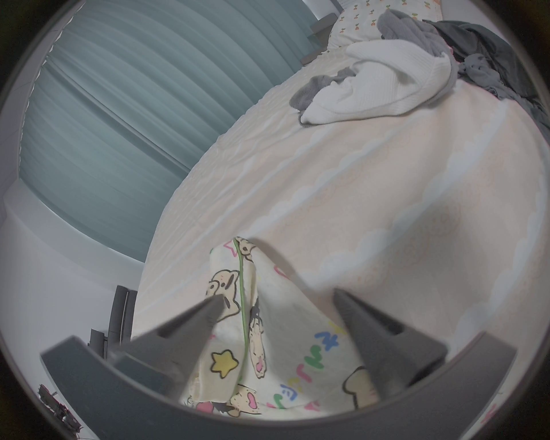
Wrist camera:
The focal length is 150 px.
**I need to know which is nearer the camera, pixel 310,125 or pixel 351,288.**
Pixel 351,288.

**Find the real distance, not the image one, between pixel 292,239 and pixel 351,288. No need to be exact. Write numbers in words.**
Six centimetres.

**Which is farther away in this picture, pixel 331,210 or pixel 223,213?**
Pixel 223,213.

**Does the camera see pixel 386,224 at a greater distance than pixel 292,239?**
Nope.

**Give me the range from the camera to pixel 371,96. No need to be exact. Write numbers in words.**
Eleven centimetres.

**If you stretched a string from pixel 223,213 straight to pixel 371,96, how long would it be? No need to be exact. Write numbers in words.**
Twenty-six centimetres.

